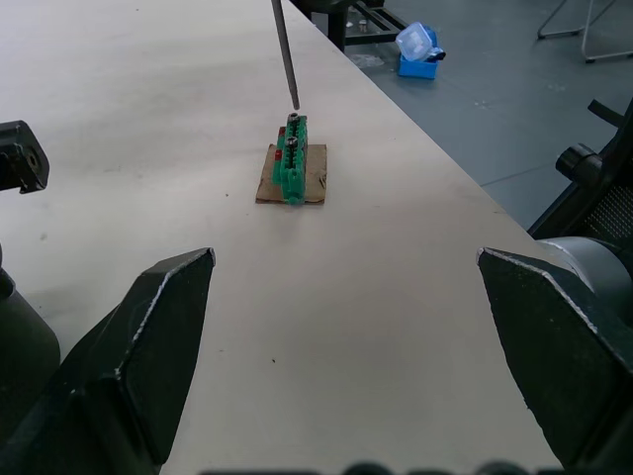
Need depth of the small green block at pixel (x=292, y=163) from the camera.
6.2 inches
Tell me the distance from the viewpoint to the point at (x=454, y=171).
6.7 inches
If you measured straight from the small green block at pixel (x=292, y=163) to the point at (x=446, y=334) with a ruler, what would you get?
3.5 inches
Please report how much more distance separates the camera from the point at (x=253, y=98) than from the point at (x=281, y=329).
4.1 inches
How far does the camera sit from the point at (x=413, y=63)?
62.5 inches
